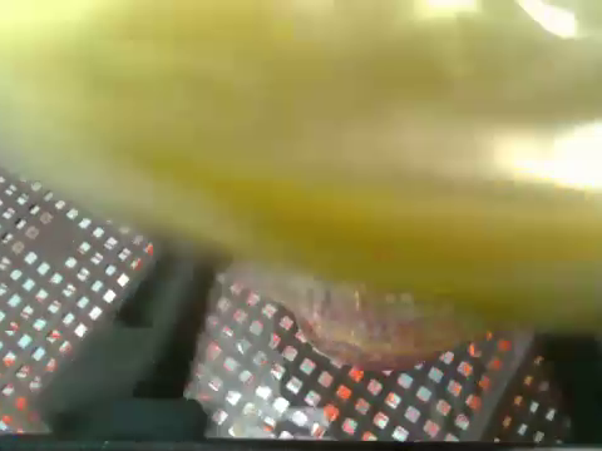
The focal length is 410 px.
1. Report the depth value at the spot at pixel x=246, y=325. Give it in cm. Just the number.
22.1
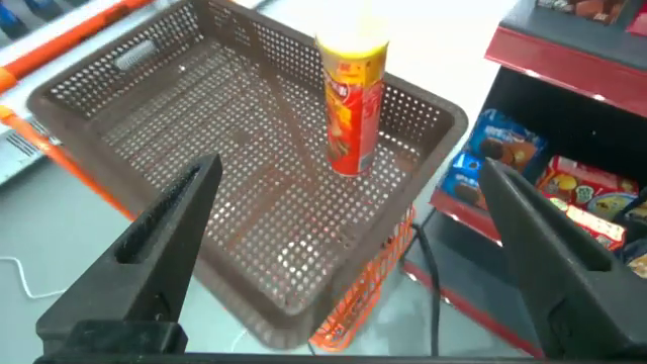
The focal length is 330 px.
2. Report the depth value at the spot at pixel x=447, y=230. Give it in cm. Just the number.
116.3
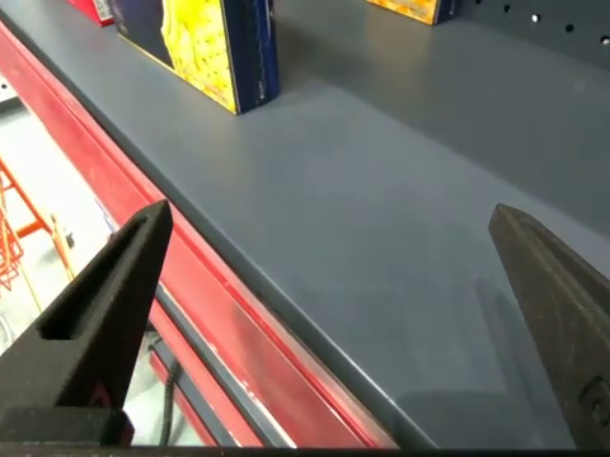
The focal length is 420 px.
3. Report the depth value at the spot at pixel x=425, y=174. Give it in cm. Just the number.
22.0
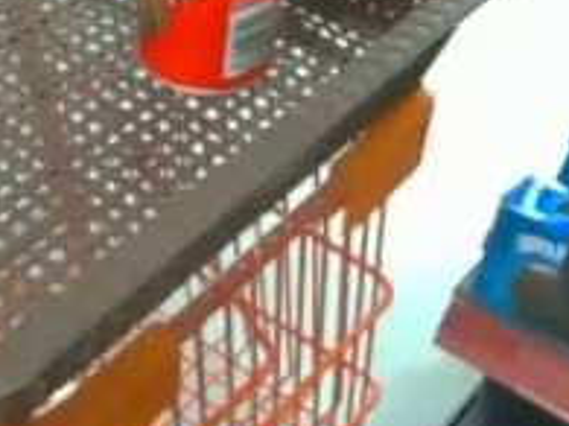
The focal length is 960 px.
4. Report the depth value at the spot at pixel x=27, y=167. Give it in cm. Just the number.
41.3
